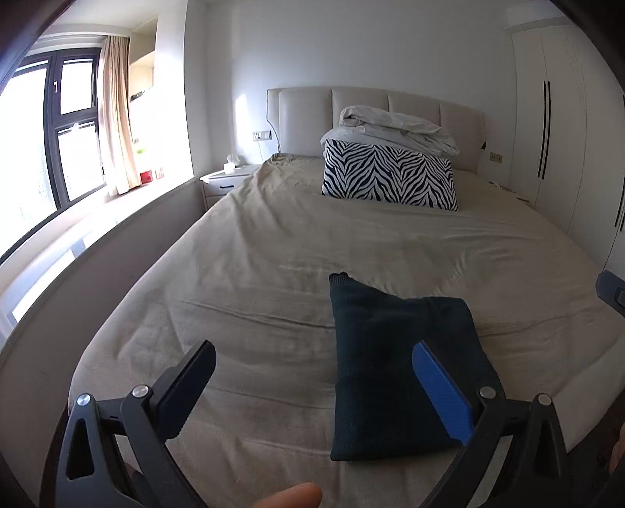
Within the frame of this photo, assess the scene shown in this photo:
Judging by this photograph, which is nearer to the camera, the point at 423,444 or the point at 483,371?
the point at 423,444

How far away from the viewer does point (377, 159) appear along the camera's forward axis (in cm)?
88.2

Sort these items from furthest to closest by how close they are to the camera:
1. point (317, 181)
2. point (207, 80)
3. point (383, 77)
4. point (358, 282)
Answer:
point (207, 80), point (383, 77), point (317, 181), point (358, 282)

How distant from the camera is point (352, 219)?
2.350 feet

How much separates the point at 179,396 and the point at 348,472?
216mm

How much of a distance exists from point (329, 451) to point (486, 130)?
247.6cm

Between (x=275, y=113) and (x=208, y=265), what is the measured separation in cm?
191.8

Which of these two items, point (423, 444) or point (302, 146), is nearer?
point (423, 444)

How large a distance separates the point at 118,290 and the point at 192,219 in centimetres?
98.3

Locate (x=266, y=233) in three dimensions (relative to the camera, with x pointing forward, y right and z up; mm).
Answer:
(634, -119, 94)

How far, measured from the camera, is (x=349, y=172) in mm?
901

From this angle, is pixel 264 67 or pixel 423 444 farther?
pixel 264 67

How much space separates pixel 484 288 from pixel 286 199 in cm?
72.5

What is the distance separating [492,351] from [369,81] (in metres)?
2.089

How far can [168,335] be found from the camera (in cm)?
33.2

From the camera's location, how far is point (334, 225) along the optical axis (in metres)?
0.680

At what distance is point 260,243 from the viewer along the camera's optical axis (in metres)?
0.586

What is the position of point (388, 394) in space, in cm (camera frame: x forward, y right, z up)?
(23.5, 8.7, -14.2)

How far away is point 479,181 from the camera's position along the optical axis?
1.333 metres

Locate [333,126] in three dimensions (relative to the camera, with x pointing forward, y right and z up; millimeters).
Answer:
(1631, 173, 1097)

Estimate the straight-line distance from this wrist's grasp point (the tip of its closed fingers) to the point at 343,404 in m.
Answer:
0.162

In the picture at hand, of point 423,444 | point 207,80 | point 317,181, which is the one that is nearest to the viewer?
point 423,444

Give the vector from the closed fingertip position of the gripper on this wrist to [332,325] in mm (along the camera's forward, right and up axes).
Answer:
(232, 33, -53)

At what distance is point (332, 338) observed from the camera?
1.122ft

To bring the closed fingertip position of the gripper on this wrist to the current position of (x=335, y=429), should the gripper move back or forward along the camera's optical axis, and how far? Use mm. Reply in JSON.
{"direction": "forward", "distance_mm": 88}

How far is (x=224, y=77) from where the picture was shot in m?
1.744

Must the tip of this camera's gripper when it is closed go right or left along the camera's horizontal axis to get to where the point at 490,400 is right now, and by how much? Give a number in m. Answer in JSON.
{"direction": "right", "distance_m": 0.063}
